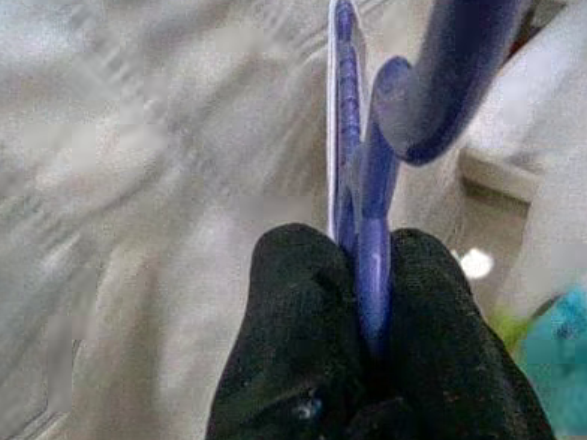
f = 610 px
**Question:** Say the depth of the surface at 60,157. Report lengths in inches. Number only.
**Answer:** 10.1

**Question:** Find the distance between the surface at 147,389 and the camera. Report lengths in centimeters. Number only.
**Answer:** 32.0

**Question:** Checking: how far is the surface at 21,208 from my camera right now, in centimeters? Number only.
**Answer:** 25.1

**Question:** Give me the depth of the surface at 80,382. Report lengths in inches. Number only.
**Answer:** 11.4

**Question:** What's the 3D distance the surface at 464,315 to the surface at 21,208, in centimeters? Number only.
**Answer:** 22.5

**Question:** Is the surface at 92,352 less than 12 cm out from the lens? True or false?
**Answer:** False

